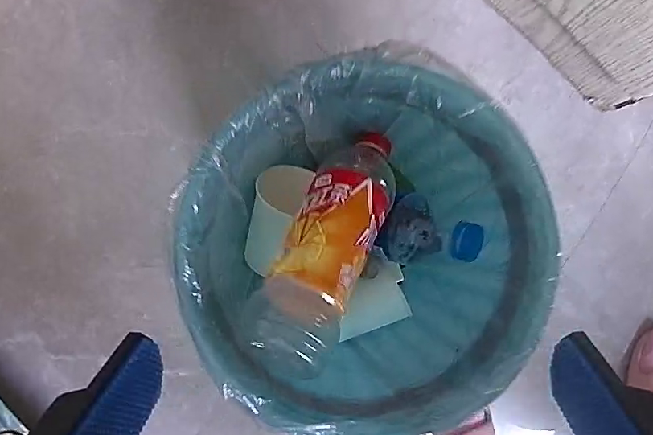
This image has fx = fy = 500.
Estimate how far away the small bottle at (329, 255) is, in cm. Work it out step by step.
True size ≈ 5.6 cm
Edge pixels: (287, 233), (361, 272)
Size in the image = √((361 − 287)² + (272 − 233)²) = 84 px
Depth = focal length × true size / size in the image = 500 × 5.6 / 84 = 33.3 cm
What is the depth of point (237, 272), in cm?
35.2
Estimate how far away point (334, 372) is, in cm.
37.2
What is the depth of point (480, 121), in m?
0.300
